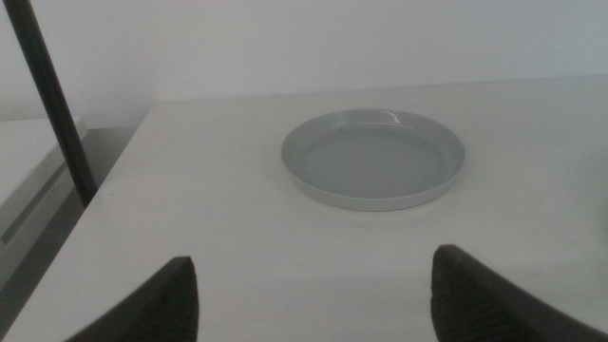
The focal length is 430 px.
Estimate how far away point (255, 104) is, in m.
0.62
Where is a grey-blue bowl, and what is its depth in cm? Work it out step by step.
Pixel: (373, 157)
Endpoints: (282, 160), (464, 160)
Apparent span = 464 - 282 = 182 px
Actual span: about 18.3 cm
Depth = focal length * actual span / apparent span = 430 * 18.3 / 182 = 43.2 cm
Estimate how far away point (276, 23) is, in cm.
57.6
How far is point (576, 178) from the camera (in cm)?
41.5
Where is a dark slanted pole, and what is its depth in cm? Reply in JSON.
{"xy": [47, 95], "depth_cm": 38.8}
